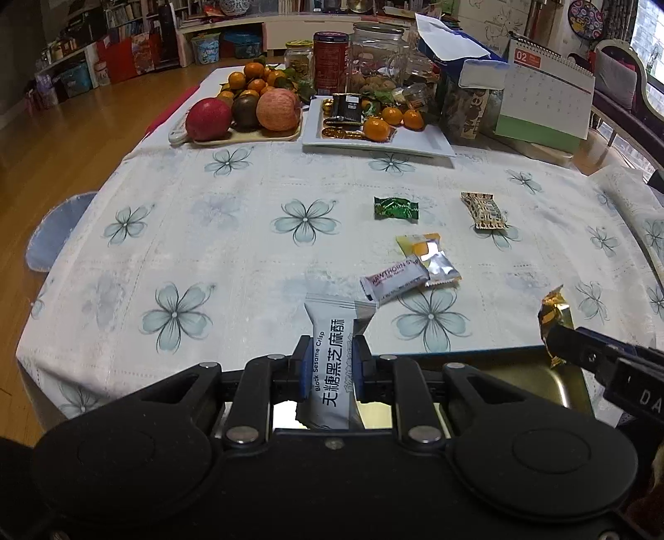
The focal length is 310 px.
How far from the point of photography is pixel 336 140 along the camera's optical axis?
1.487 ft

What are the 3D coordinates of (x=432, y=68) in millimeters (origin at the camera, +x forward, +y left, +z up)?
(574, -222, 464)

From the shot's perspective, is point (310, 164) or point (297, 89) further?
point (297, 89)

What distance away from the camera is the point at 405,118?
522 millimetres

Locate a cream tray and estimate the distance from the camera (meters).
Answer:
(249,139), 0.468 meters

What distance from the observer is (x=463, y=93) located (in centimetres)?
45.0

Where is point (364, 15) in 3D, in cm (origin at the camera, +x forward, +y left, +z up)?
(178.9, -22.1, 197.8)

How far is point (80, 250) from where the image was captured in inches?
12.50

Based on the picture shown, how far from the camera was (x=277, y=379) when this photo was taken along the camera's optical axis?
0.10 metres

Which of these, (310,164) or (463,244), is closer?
(463,244)

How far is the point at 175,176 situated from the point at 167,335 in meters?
0.27

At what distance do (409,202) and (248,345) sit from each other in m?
0.26

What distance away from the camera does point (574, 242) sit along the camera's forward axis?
0.38 metres

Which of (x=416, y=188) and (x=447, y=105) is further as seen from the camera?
(x=447, y=105)

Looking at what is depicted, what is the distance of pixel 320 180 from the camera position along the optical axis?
41.3cm

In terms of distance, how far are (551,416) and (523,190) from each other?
0.50 m

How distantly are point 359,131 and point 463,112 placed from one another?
0.20 metres

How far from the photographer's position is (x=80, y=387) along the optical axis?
0.22 metres
